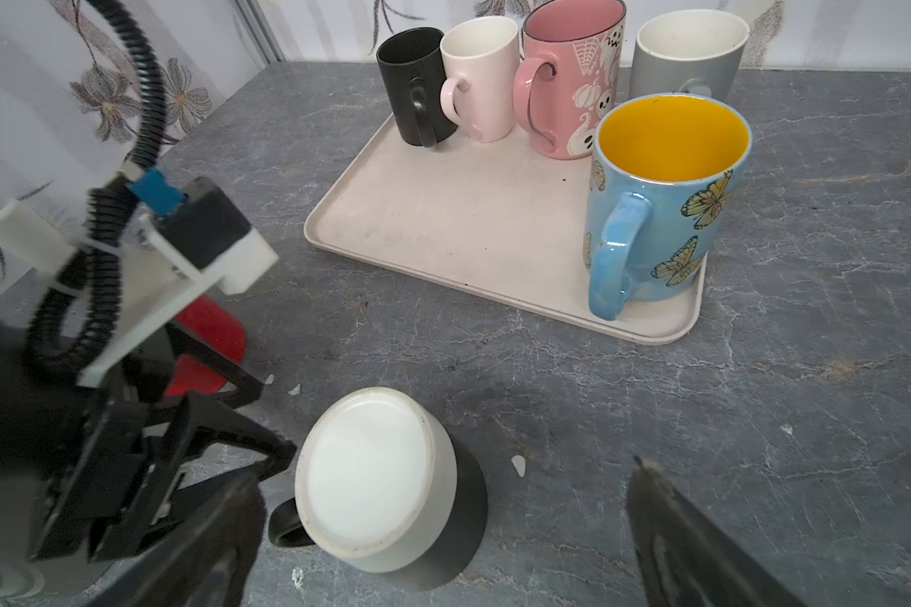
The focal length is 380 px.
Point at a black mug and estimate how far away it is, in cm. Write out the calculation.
Position in the image: (415, 75)
Endpoints: (407, 30), (424, 146)
Size in the image = sqrt((424 - 407)**2 + (146 - 30)**2) = 117 px
Actual size ~ 13.9 cm
Depth = focal length * actual size / size in the image = 380 * 13.9 / 117 = 45.1 cm
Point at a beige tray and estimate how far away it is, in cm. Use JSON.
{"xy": [464, 214], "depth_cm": 39.6}
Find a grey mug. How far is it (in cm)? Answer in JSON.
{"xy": [690, 44], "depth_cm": 33.5}
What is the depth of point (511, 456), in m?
0.26
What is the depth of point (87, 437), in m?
0.15
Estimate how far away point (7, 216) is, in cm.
44.6
